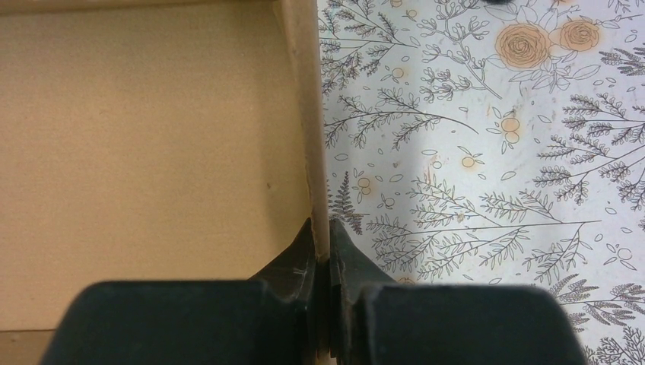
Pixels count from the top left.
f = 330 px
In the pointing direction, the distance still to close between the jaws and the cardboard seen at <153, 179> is 19 mm.
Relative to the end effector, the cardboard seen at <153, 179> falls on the left.
